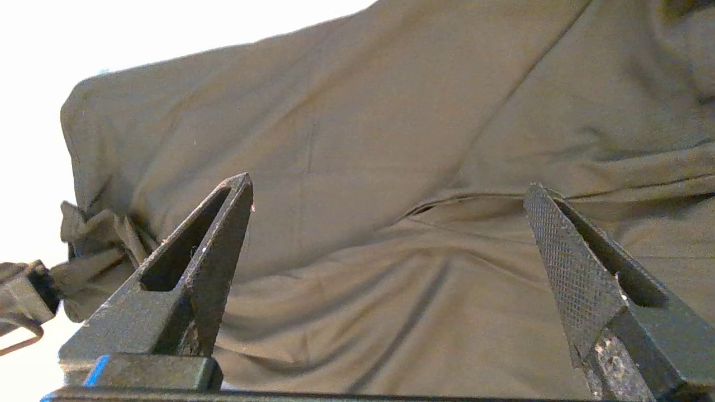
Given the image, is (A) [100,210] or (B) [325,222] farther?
(A) [100,210]

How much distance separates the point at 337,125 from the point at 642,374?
0.242 m

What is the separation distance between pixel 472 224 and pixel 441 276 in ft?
0.131

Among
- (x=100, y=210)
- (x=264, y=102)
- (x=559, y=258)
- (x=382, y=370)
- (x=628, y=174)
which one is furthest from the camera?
(x=100, y=210)

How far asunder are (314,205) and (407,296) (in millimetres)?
102

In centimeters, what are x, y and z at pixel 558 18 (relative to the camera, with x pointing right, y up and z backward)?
(11.6, 10.8, -20.8)

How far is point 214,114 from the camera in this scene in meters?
0.347

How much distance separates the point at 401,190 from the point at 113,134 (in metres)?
0.358

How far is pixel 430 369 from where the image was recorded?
0.767ft

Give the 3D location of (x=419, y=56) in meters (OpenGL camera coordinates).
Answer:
(0.042, 0.101, -0.248)

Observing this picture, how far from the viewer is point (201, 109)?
356mm

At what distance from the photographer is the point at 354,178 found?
10.67 inches

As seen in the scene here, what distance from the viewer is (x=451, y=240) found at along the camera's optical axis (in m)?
0.228

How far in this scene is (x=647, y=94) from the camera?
0.183 metres

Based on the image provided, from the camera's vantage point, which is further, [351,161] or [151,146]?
[151,146]

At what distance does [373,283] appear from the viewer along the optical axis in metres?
0.258

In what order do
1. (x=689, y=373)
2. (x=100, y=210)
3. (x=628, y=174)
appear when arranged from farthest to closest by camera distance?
(x=100, y=210), (x=628, y=174), (x=689, y=373)

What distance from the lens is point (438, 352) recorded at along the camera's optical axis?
0.760 ft

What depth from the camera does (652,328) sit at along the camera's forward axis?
6.7 cm

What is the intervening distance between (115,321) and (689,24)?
0.816 ft

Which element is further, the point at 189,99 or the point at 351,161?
the point at 189,99

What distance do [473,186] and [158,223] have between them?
33.2 cm

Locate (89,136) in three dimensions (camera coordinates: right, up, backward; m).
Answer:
(-0.323, 0.079, -0.426)
